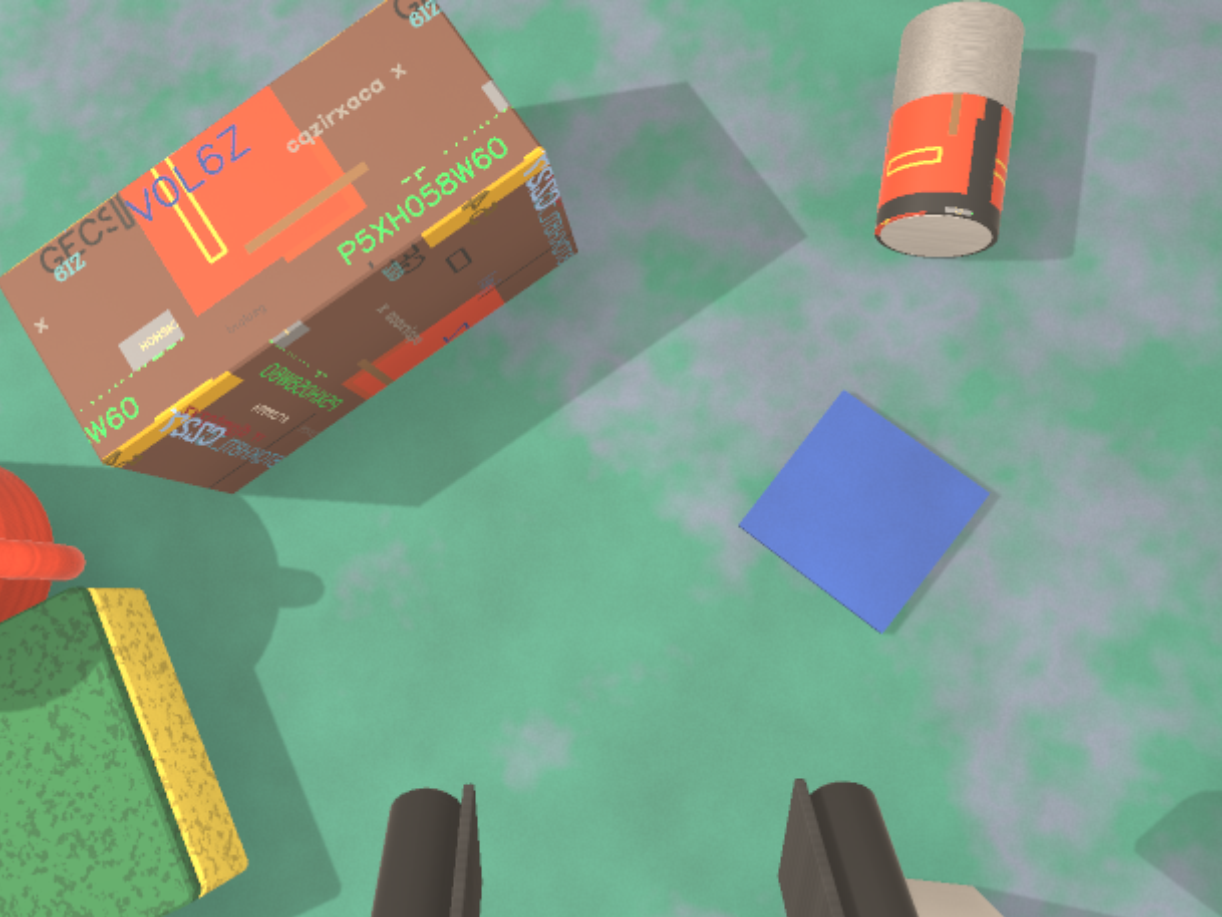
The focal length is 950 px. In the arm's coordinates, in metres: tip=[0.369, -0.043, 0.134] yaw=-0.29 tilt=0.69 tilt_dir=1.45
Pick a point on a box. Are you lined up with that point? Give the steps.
Box: at (295, 255)
Going straight down, the gripper lands at: (662, 714)
Offset right in the image: about -0.085 m
Offset up in the image: about 0.119 m
Image right, in the arm's axes = (cos(yaw), sin(yaw)) = (cos(-0.29), sin(-0.29)) = (0.958, -0.286)
Image up, in the arm's axes = (-sin(yaw), cos(yaw)) = (0.286, 0.958)
Move = offset right * image right + offset up * image up = -0.085 * (0.958, -0.286) + 0.119 * (0.286, 0.958) = (-0.047, 0.138) m
Target = tip + move = (0.369, -0.043) + (-0.047, 0.138) = (0.322, 0.095) m
Length of the move = sqrt((-0.047)^2 + 0.138^2) = 0.146 m
Lined up (within 0.02 m)? 0.146 >= 0.02, so no
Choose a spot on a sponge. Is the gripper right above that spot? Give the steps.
Sponge: at (71, 775)
Going straight down, the gripper lands at: (662, 714)
Offset right in the image: about -0.162 m
Offset up in the image: about -0.013 m
Image right, in the arm's axes = (cos(yaw), sin(yaw)) = (cos(-0.29), sin(-0.29)) = (0.958, -0.286)
Image up, in the arm's axes = (-sin(yaw), cos(yaw)) = (0.286, 0.958)
Move = offset right * image right + offset up * image up = -0.162 * (0.958, -0.286) + (-0.013) * (0.286, 0.958) = (-0.159, 0.034) m
Target = tip + move = (0.369, -0.043) + (-0.159, 0.034) = (0.210, -0.009) m
Length of the move = sqrt((-0.159)^2 + 0.034^2) = 0.163 m
Lined up (within 0.02 m)? 0.163 >= 0.02, so no
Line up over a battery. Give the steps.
Battery: at (950, 131)
Going straight down, the gripper lands at: (662, 714)
Offset right in the image: about 0.082 m
Offset up in the image: about 0.157 m
Image right, in the arm's axes = (cos(yaw), sin(yaw)) = (cos(-0.29), sin(-0.29)) = (0.958, -0.286)
Image up, in the arm's axes = (-sin(yaw), cos(yaw)) = (0.286, 0.958)
Move = offset right * image right + offset up * image up = 0.082 * (0.958, -0.286) + 0.157 * (0.286, 0.958) = (0.123, 0.127) m
Target = tip + move = (0.369, -0.043) + (0.123, 0.127) = (0.492, 0.084) m
Length of the move = sqrt(0.123^2 + 0.127^2) = 0.177 m
Already lined up (within 0.02 m)? 0.177 >= 0.02, so no
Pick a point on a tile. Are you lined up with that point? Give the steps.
Tile: at (863, 510)
Going straight down, the gripper lands at: (662, 714)
Offset right in the image: about 0.059 m
Offset up in the image: about 0.057 m
Image right, in the arm's axes = (cos(yaw), sin(yaw)) = (cos(-0.29), sin(-0.29)) = (0.958, -0.286)
Image up, in the arm's axes = (-sin(yaw), cos(yaw)) = (0.286, 0.958)
Move = offset right * image right + offset up * image up = 0.059 * (0.958, -0.286) + 0.057 * (0.286, 0.958) = (0.073, 0.038) m
Target = tip + move = (0.369, -0.043) + (0.073, 0.038) = (0.442, -0.005) m
Length of the move = sqrt(0.073^2 + 0.038^2) = 0.082 m
Lined up (within 0.02 m)? 0.082 >= 0.02, so no
